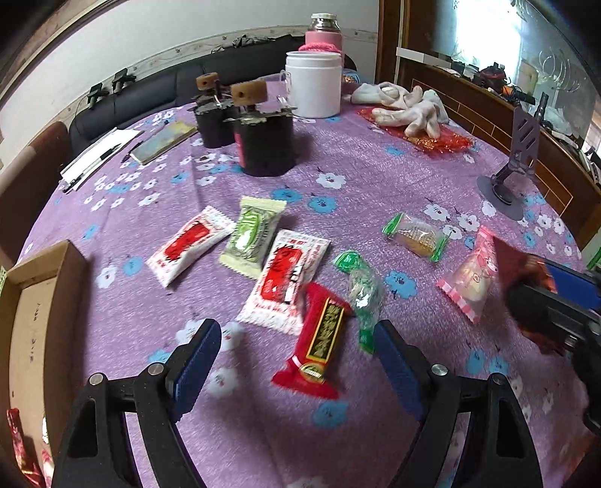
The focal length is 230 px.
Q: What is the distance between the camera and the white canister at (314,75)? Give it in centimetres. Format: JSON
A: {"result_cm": 24.1}
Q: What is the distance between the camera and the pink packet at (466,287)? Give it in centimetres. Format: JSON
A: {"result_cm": 12.4}
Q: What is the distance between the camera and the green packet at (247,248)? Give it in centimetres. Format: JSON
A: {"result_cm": 14.6}
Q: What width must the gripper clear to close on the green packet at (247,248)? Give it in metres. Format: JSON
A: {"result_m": 0.026}
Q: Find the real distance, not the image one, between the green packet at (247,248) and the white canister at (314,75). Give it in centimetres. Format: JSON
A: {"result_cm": 26.8}
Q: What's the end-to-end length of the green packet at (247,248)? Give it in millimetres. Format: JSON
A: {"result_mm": 56}
